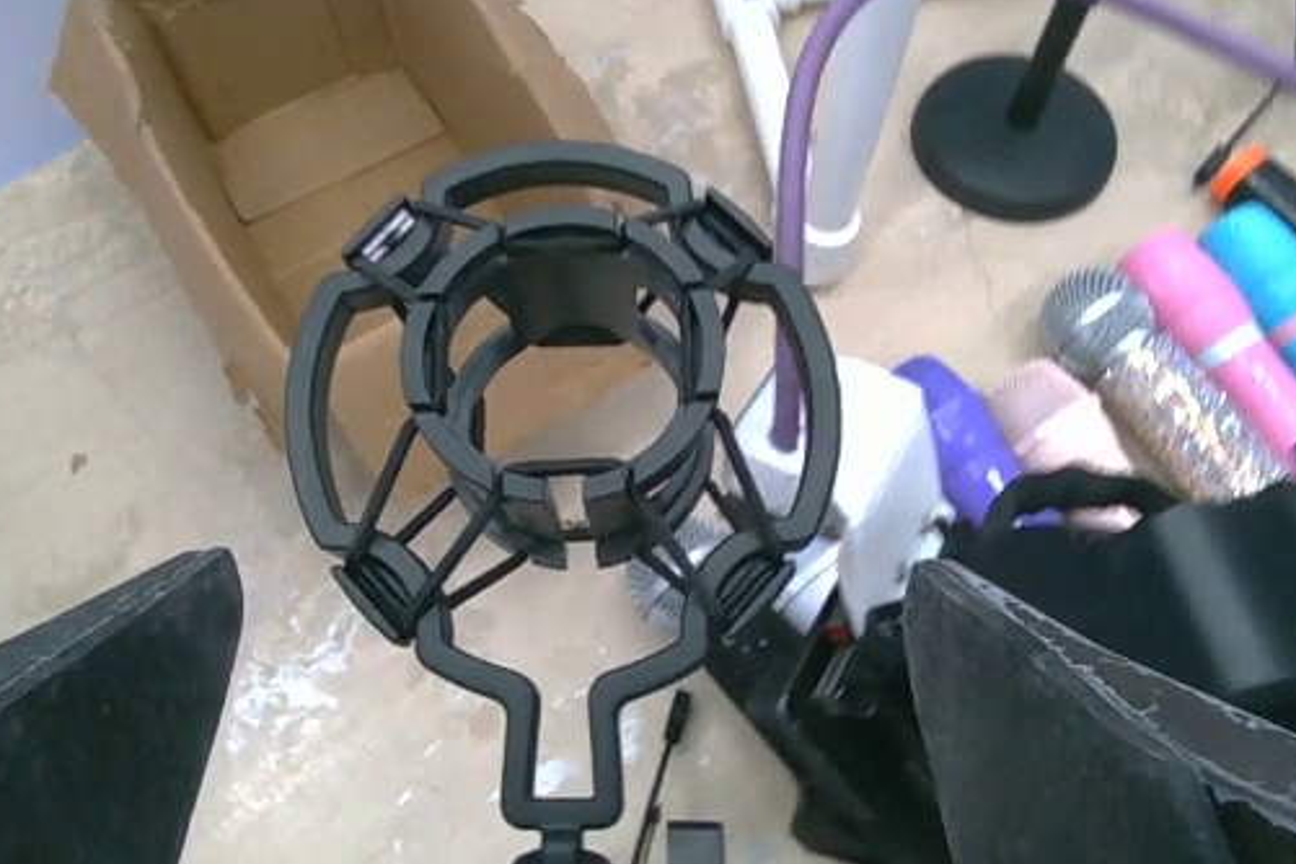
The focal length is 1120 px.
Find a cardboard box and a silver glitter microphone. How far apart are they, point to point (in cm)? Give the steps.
Cardboard box: at (301, 53), depth ≈ 60.9 cm
Silver glitter microphone: at (1108, 342), depth ≈ 51.4 cm
Difference across the image ≈ 43.2 cm
Depth difference = 60.9 - 51.4 = 9.5 cm
Total distance = sqrt(difference across the image^2 + depth difference^2) = sqrt(43.2^2 + 9.5^2) = 44.2 cm
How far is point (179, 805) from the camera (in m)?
0.13
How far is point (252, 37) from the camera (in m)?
0.59
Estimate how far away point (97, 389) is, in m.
0.56
